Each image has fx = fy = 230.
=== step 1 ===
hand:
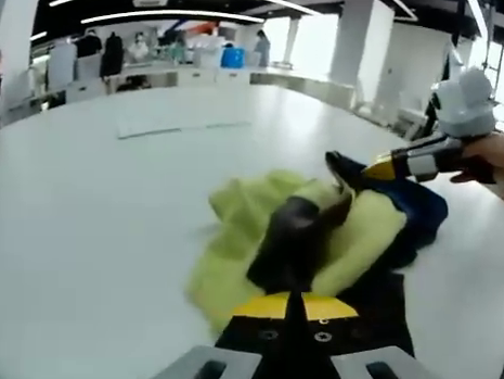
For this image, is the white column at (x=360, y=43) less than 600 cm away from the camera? Yes
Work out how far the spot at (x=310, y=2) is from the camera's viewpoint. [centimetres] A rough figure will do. About 384 cm
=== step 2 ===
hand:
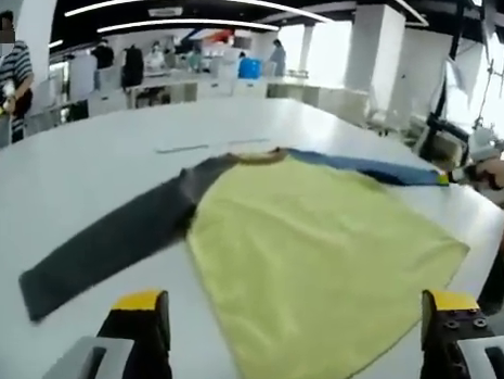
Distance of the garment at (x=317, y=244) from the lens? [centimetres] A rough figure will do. About 27 cm
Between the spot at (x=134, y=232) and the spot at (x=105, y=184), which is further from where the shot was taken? The spot at (x=105, y=184)
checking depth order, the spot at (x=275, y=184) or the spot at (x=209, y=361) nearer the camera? The spot at (x=209, y=361)
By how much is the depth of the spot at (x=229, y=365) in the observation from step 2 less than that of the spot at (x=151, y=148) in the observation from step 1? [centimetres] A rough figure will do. 19 cm
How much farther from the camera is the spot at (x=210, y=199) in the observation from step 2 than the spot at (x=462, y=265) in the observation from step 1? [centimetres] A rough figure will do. 17 cm
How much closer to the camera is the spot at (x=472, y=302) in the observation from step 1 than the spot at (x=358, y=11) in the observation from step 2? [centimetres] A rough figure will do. 287 cm
